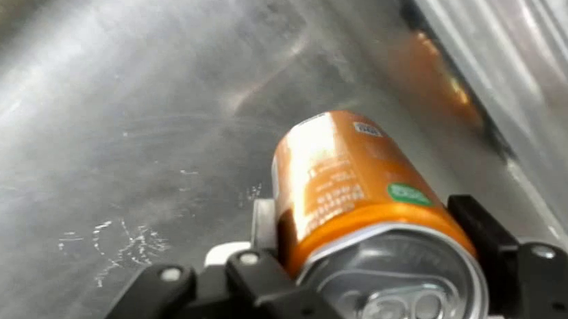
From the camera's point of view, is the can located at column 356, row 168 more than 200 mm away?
No.
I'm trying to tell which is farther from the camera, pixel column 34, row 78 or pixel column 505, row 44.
Pixel column 34, row 78.
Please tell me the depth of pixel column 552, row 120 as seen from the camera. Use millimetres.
148 mm.
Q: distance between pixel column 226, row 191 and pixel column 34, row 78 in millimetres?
116 mm.
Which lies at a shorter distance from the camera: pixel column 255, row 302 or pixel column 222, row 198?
Pixel column 255, row 302.
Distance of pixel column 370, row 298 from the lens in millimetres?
134 mm.
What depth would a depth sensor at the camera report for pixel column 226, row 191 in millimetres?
287 mm.
